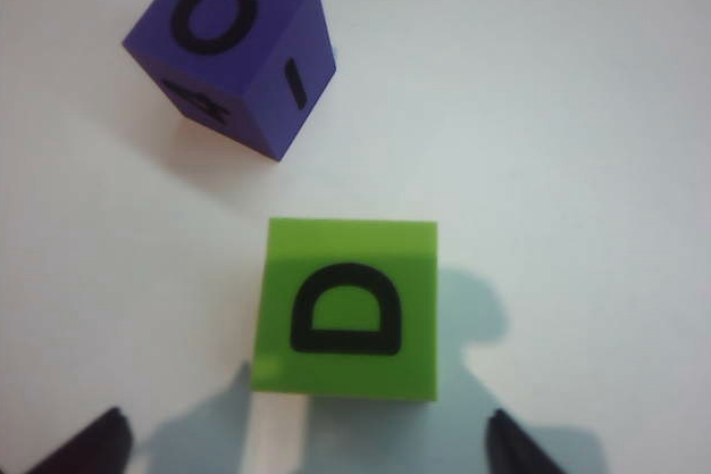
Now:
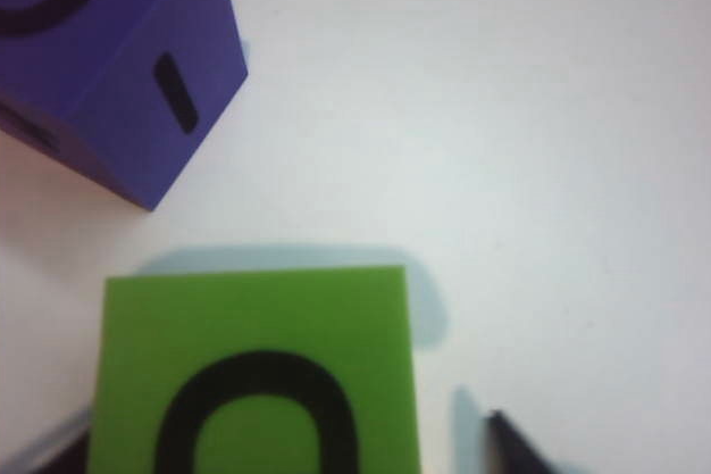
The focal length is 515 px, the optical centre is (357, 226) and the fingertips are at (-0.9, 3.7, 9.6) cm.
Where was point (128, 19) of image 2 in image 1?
[272, 40]
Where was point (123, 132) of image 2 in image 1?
[268, 106]
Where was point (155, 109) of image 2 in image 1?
[284, 93]
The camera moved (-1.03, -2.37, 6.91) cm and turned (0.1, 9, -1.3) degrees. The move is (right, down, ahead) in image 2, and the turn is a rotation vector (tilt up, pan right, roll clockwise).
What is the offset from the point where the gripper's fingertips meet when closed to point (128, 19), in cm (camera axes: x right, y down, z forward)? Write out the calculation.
Same point in image 1: (272, 40)
Lens distortion: small
Corrected for the turn = (272, 40) rotated by (-0.1, -9, 1.3) degrees = (191, 31)
Shift in x = 191 - 128 = 63 px
Pixels from centre = 191 - 357 = -166 px
Depth = (focal length * move right - pixels from centre * move ahead) / shift = (515 * (-1.03) - (-166) * 6.91) / 63 = (-530.45 - (-1147.06)) / 63 = 616.61 / 63 = 9.8 cm
Right of the camera = (x - centre x) * depth / focal length = (128 - 357) * 9.8 / 515 = -4.4 cm
Down from the camera = (y - centre y) * depth / focal length = (19 - 226) * 9.8 / 515 = -3.9 cm
Offset = (right, down, depth) - fingertips = (-4.4, -3.9, 9.8) - (-0.9, 3.7, 9.6) = (-3.5, -7.6, 0.2) cm
Between the fingers? no
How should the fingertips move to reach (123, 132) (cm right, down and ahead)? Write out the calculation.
Same point in image 1: (268, 106)
Lens distortion: small
Corrected for the turn = (268, 106) rotated by (-0.1, -9, 1.3) degrees = (185, 99)
Shift in x = 185 - 123 = 62 px
Pixels from centre = 185 - 357 = -172 px
Depth = (focal length * move right - pixels from centre * move ahead) / shift = (515 * (-1.03) - (-172) * 6.91) / 62 = (-530.45 - (-1188.52)) / 62 = 658.07 / 62 = 10.6 cm
Right of the camera = (x - centre x) * depth / focal length = (123 - 357) * 10.6 / 515 = -4.8 cm
Down from the camera = (y - centre y) * depth / focal length = (132 - 226) * 10.6 / 515 = -1.9 cm
Offset = (right, down, depth) - fingertips = (-4.8, -1.9, 10.6) - (-0.9, 3.7, 9.6) = (-3.9, -5.6, 1.0) cm
Between the fingers? no
